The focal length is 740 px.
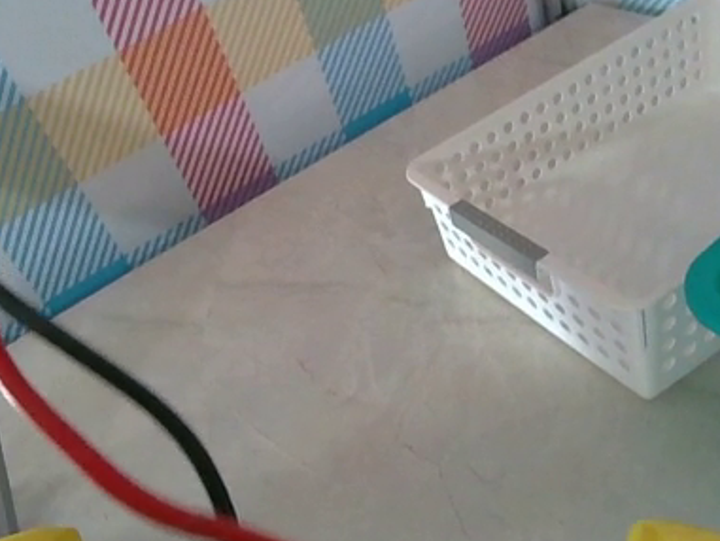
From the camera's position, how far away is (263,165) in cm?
76.0

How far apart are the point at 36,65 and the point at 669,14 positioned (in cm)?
50.0

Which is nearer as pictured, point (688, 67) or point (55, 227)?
point (688, 67)

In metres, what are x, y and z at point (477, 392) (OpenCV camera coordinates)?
(0.070, 0.073, 0.445)

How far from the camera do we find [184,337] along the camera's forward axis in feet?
1.879

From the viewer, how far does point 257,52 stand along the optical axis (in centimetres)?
70.4

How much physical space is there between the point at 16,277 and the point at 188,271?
170 millimetres

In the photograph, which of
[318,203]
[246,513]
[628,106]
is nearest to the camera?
[246,513]

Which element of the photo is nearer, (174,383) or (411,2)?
(174,383)

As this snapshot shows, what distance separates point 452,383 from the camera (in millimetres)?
456

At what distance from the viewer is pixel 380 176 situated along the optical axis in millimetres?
662

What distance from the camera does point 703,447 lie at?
1.227 ft

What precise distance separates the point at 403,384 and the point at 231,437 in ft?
0.382

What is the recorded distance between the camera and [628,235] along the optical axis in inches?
19.84

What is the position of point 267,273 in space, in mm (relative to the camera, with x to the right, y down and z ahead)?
(-76, 2, 605)

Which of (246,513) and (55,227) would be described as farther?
(55,227)

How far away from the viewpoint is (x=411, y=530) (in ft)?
1.272

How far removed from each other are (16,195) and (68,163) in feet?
0.176

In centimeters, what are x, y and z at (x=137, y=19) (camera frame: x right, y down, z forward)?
(-19.2, -21.5, 63.5)

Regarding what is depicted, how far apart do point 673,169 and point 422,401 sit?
259mm

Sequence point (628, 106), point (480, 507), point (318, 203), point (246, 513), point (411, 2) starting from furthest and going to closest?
point (411, 2) → point (318, 203) → point (628, 106) → point (246, 513) → point (480, 507)

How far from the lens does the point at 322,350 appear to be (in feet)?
1.687

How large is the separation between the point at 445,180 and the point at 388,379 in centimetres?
14.4
